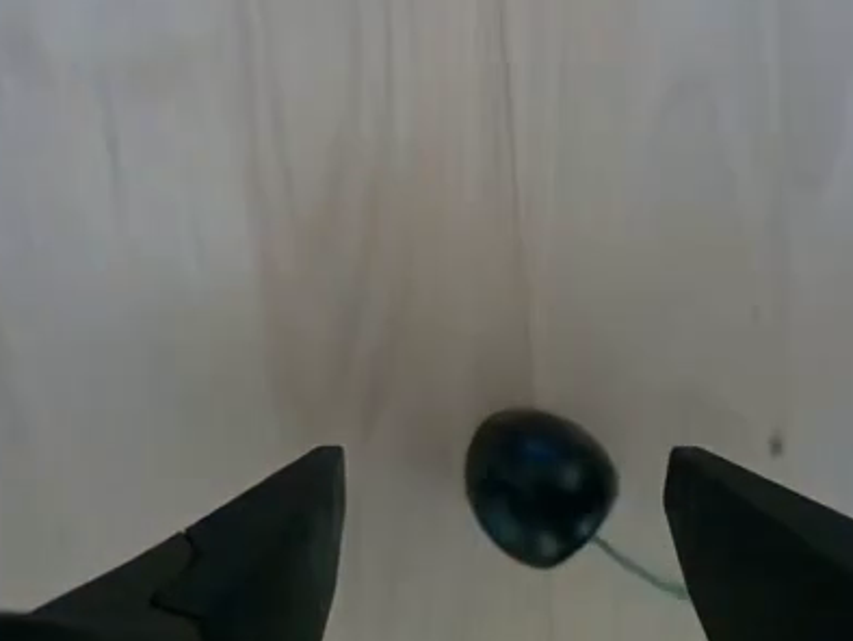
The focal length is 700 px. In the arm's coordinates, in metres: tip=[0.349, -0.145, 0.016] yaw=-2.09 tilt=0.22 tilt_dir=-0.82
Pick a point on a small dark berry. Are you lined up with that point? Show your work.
Small dark berry: pixel (542, 486)
Where the gripper would land: (488, 477)
Error right in the image ≈ 0.009 m
Error up in the image ≈ -0.001 m
Image right, in the arm's axes = (cos(yaw), sin(yaw)) = (cos(-2.09), sin(-2.09)) = (-0.496, -0.868)
Image up, in the arm's axes = (-sin(yaw), cos(yaw)) = (0.868, -0.496)
Move = error right * image right + error up * image up = 0.009 * (-0.496, -0.868) + (-0.001) * (0.868, -0.496) = (-0.005, -0.007) m
Goal = tip + move = (0.349, -0.145) + (-0.005, -0.007) = (0.344, -0.152) m
Distance to move = sqrt((-0.005)^2 + (-0.007)^2) = 0.009 m
Lined up (within 0.02 m)? 0.009 < 0.02, so yes
